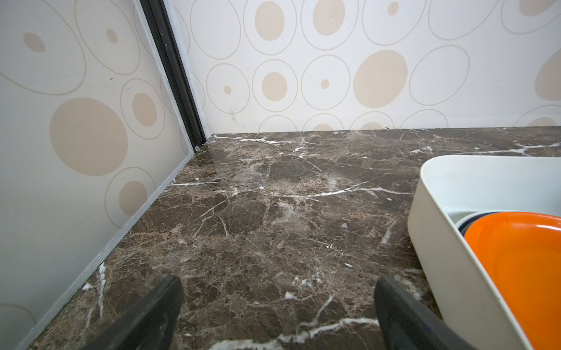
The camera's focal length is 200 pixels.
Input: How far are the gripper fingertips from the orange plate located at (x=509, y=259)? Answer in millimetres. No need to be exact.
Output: 197 mm
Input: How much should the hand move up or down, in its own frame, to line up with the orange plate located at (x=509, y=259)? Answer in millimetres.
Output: 39 mm down
